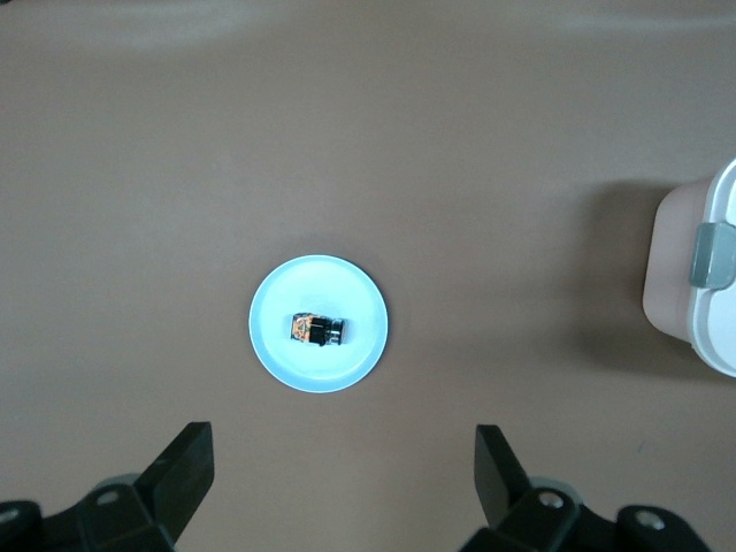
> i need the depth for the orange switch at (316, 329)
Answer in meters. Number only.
0.580
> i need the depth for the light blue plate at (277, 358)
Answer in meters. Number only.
0.617
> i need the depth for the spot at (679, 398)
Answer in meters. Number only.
0.601
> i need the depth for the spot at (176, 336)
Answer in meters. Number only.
0.624
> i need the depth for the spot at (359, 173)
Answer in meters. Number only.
0.596
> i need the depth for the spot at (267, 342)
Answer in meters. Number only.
0.616
